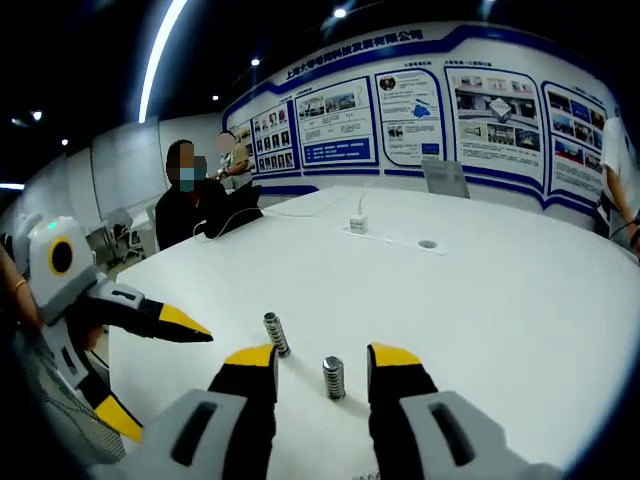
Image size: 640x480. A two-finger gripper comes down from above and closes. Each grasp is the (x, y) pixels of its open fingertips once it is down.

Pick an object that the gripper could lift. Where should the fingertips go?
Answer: [[305, 382], [361, 375]]

